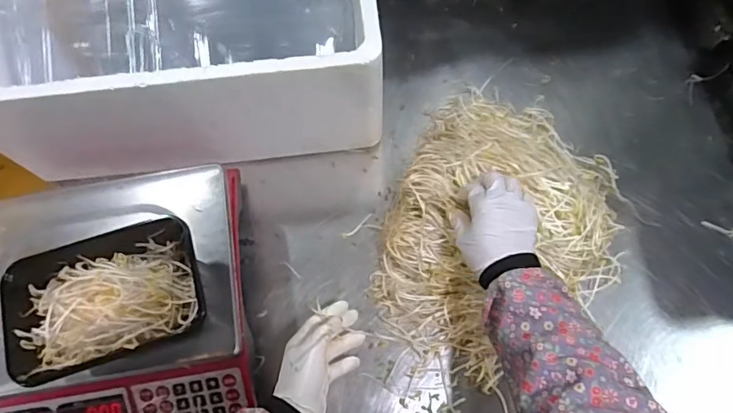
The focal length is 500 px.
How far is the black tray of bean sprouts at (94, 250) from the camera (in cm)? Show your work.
Edge pixels: (2, 331), (198, 269)
True size ≈ 20.4 cm
Size in pixels = sqrt((198 - 2)^2 + (331 - 269)^2) = 206 px
Distance from the camera = focal length * true size / size in pixels = 500 * 20.4 / 206 = 49.5 cm
